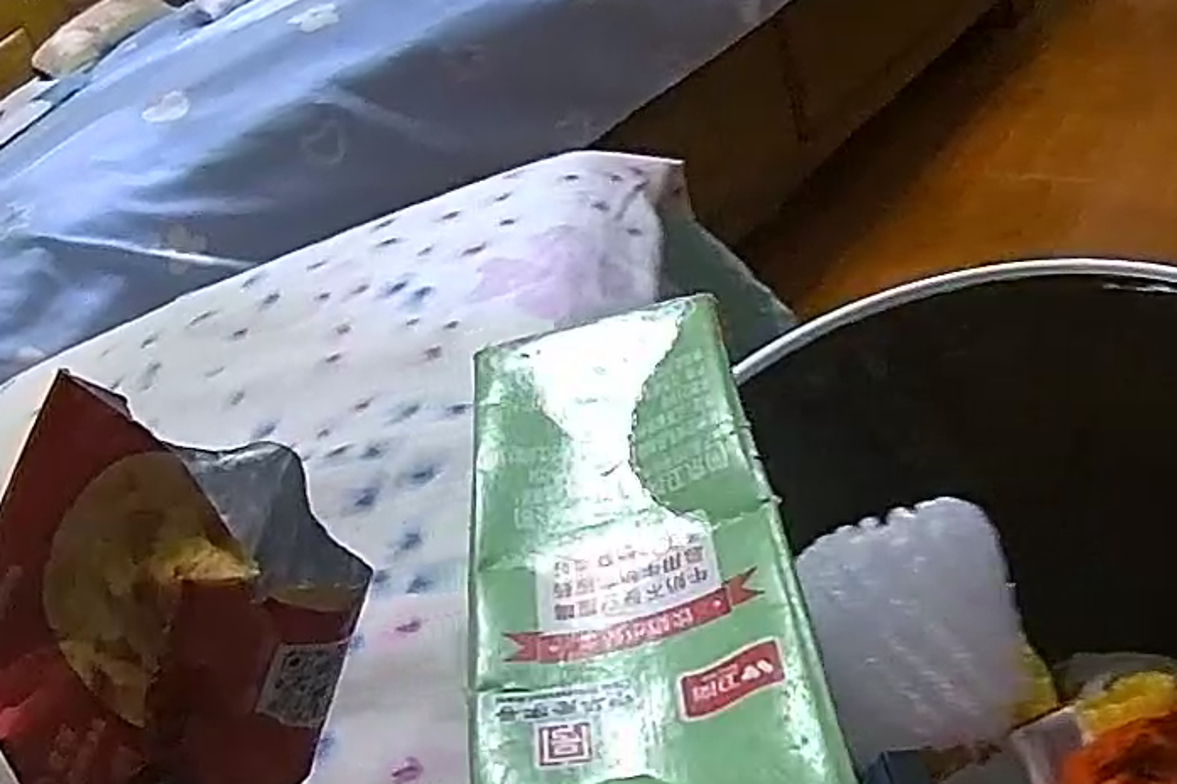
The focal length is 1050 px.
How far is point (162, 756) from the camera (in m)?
0.143
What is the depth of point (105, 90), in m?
1.544
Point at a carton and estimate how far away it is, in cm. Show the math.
Location: (657, 666)
Opposite edges: (471, 753), (821, 668)
Size in pixels = sqrt((821 - 471)**2 + (753 - 668)**2) = 360 px
Physical size ~ 3.2 cm
Depth = focal length * physical size / size in pixels = 1050 * 3.2 / 360 = 9.3 cm
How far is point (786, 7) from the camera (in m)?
1.139
